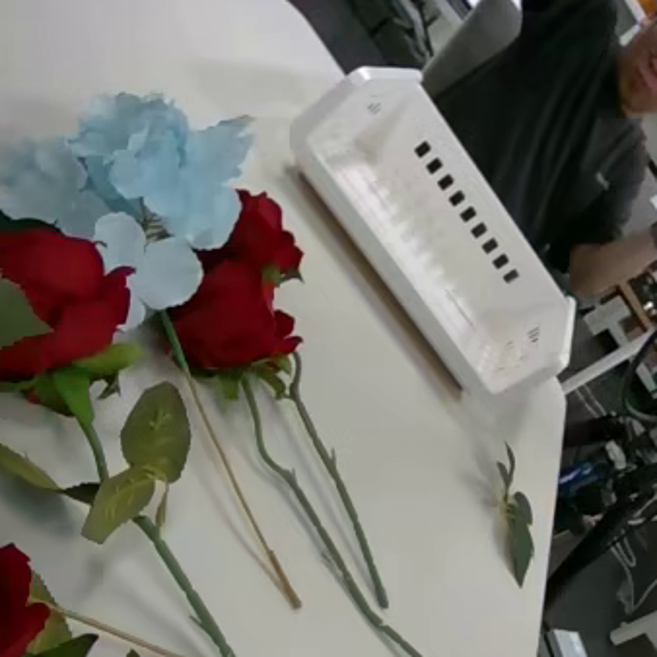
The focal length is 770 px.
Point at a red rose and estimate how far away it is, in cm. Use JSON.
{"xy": [65, 284], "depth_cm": 33.3}
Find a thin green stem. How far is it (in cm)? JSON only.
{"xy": [323, 453], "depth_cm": 55.8}
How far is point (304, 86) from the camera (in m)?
0.931
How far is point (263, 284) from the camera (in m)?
0.491
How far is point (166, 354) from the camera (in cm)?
47.4
